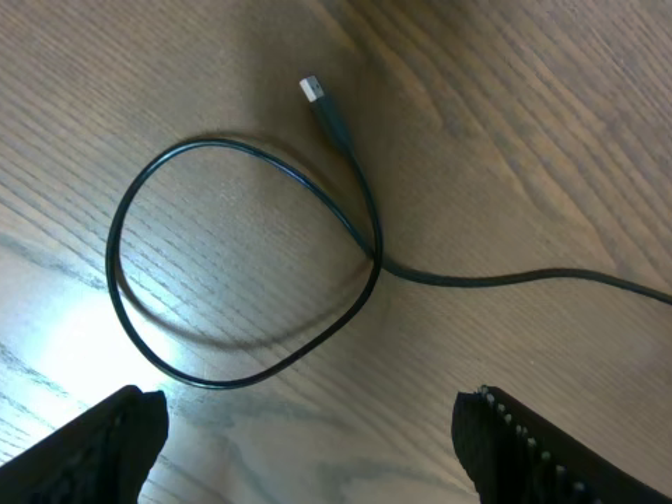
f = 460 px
Prompt: Is the distance from the camera to point (475, 259) smaller than the distance from the camera to point (184, 104)?
Response: no

Prompt: Does point (287, 297) sit beyond the 20 inches mark from the camera?
Response: no

Prompt: Between point (287, 297) and point (570, 241), what's the distance? Tell me briefly.
Response: I'd say 7.4 inches.

Prompt: From the camera, how far is point (157, 331)? Tell me briefly.
Response: It's about 9.8 inches away.

Prompt: Please compare point (7, 387) and point (570, 241) and say which is nearer to the camera. Tell me briefly.
Response: Point (7, 387), by the look of it.

Prompt: Camera-to-point (494, 373) range? Tell me briefly.
Response: The camera is 12.0 inches from point (494, 373).

Prompt: need distance point (157, 331) to point (475, 259)
Tell me briefly.
Response: roughly 7.7 inches

